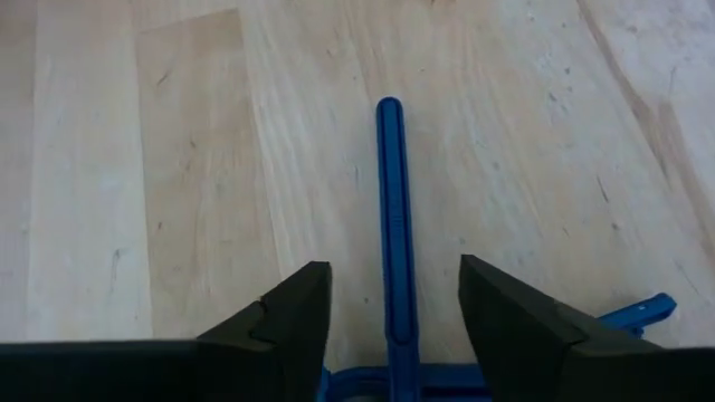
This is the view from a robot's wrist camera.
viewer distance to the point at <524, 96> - 136 mm
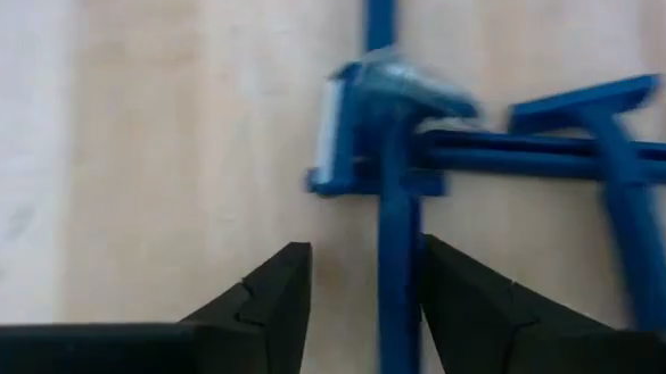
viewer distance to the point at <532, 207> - 102 mm
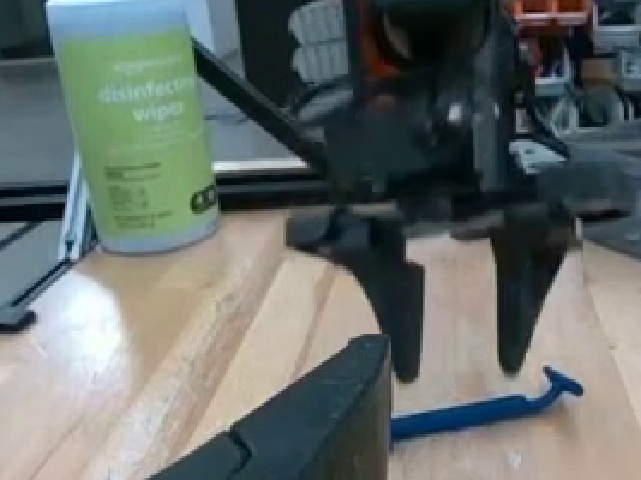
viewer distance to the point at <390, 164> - 354 mm
